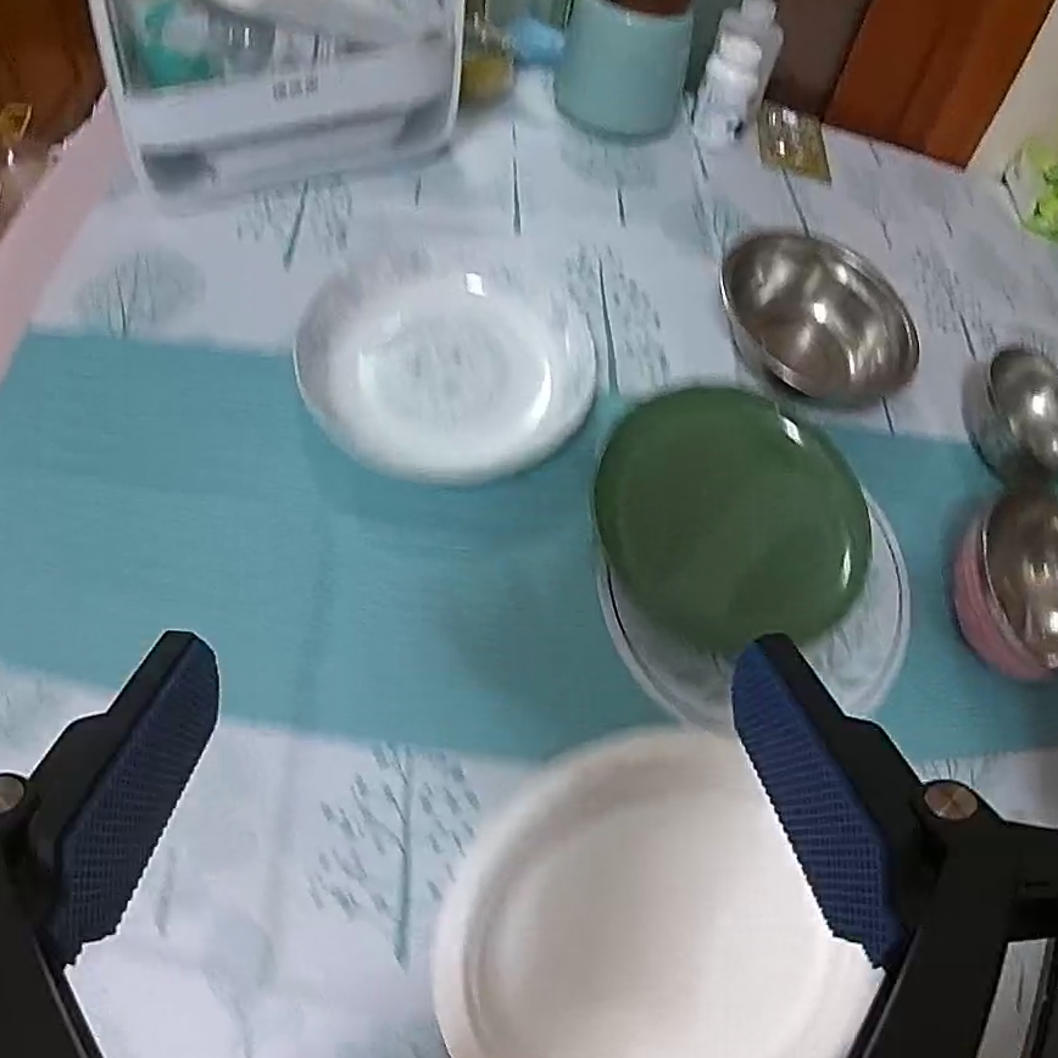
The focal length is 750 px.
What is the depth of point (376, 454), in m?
0.41
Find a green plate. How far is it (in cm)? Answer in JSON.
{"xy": [731, 523], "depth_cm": 41.8}
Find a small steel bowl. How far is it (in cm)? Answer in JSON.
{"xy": [813, 315], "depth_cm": 50.4}
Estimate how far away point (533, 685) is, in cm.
36.7
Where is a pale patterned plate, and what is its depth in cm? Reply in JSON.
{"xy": [861, 655], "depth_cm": 38.3}
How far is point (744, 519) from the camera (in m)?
0.42
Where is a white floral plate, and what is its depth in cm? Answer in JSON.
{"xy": [441, 369], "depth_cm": 46.0}
